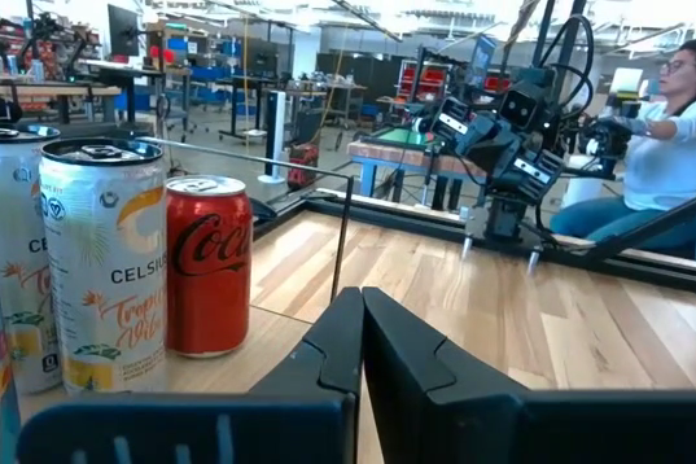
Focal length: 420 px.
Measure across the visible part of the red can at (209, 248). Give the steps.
True size ≈ 12.7 cm
Edges: (209, 176), (210, 355)
Size in the image = √((210 − 209)² + (355 − 176)²) = 179 px
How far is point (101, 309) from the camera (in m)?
0.208
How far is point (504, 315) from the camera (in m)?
0.511
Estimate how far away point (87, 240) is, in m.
0.195
